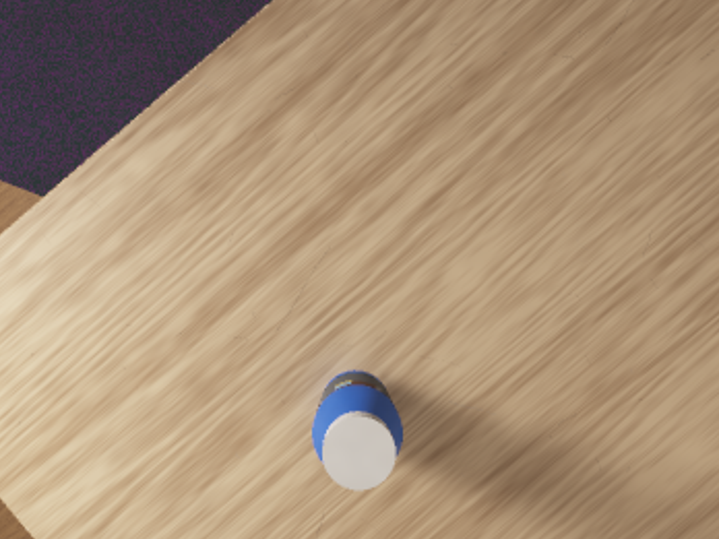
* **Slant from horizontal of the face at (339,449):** 0 deg
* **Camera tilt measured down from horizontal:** 86 deg
